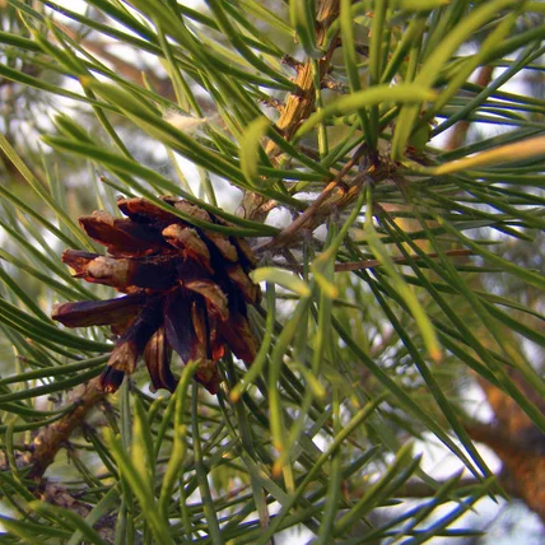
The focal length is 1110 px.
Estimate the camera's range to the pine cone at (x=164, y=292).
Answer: About 8.7 in
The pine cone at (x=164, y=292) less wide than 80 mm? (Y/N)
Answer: Y
